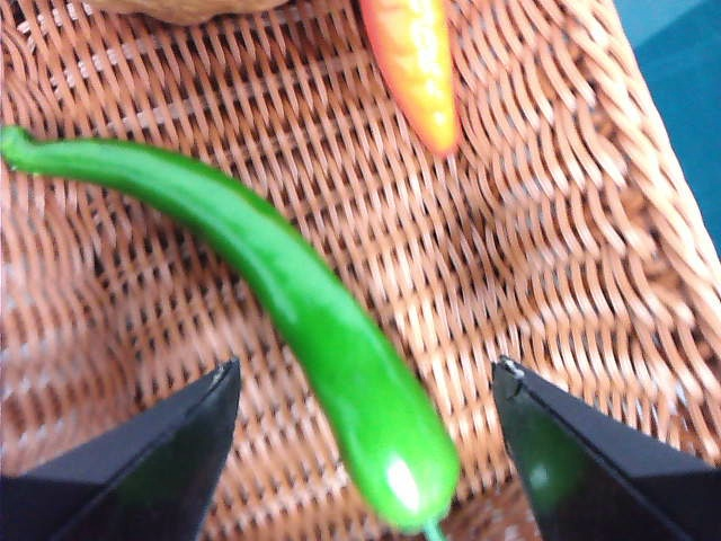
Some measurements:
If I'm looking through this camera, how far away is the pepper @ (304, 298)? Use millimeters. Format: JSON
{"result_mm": 147}

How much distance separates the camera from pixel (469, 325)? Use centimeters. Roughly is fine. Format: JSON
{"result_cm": 18}

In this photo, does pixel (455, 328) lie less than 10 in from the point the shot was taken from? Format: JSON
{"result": true}

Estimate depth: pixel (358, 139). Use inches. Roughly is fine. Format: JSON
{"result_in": 7}

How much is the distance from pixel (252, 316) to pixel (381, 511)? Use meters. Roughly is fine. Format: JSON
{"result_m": 0.07}

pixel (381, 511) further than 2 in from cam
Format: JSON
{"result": true}

